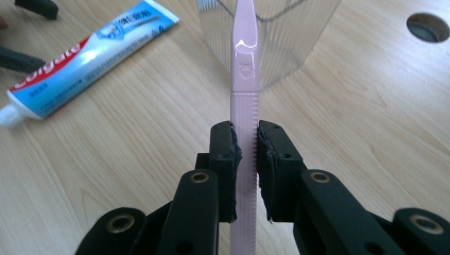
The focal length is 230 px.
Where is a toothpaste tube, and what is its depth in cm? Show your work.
Position in the image: (59, 80)
Endpoints: (73, 47), (94, 79)
Span in the image = √((94 − 73)² + (79 − 47)²) = 38 px
Actual span ≈ 3.8 cm
Depth = focal length × actual span / span in the image = 230 × 3.8 / 38 = 23.0 cm
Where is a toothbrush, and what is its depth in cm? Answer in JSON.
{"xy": [244, 34], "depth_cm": 9.1}
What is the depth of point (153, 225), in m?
0.062
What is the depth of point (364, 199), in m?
0.208
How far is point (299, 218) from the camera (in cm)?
7.4
